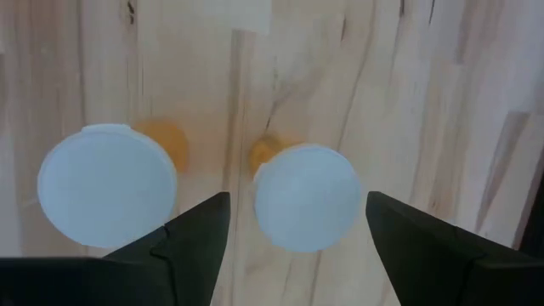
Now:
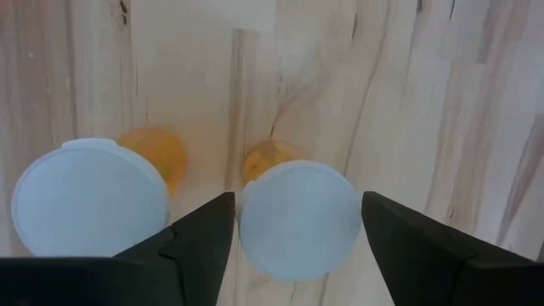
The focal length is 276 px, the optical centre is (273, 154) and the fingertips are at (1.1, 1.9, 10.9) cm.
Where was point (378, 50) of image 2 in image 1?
[365, 51]
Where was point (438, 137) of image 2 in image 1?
[420, 132]
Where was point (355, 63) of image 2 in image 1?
[344, 63]
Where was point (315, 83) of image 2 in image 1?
[307, 81]
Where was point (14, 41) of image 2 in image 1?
[27, 38]
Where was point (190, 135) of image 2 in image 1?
[192, 129]
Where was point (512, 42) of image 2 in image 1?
[487, 44]
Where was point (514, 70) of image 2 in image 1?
[488, 71]
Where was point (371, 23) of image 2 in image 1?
[358, 26]
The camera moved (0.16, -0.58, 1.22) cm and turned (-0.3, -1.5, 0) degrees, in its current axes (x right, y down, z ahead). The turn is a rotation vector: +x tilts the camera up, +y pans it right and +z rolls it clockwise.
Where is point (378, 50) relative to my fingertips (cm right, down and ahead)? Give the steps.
In image 1: (365, 51)
Lens distortion: small
Corrected for the turn = (365, 51) rotated by (0.3, 1.5, 0) degrees = (373, 48)
Shift in x = 373 - 378 = -5 px, too small to triangulate
Depth: about 15.5 cm
Right of the camera = (x - centre x) * depth / focal length = (378 - 273) * 15.5 / 276 = 5.9 cm
Down from the camera = (y - centre y) * depth / focal length = (50 - 154) * 15.5 / 276 = -5.8 cm
From the fingertips = (right, down, depth) - fingertips = (5.9, -5.8, 15.5) - (1.1, 1.9, 10.9) = (4.8, -7.7, 4.6) cm
Between the fingers? no
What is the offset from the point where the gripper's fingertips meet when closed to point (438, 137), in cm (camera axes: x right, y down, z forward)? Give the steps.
In image 1: (420, 132)
Lens distortion: small
Corrected for the turn = (420, 132) rotated by (0.3, 1.5, 0) degrees = (429, 130)
Shift in x = 429 - 438 = -9 px, too small to triangulate
Depth: about 17.3 cm
Right of the camera = (x - centre x) * depth / focal length = (438 - 273) * 17.3 / 276 = 10.3 cm
Down from the camera = (y - centre y) * depth / focal length = (137 - 154) * 17.3 / 276 = -1.1 cm
From the fingertips = (right, down, depth) - fingertips = (10.3, -1.1, 17.3) - (1.1, 1.9, 10.9) = (9.2, -3.0, 6.4) cm
Between the fingers? no
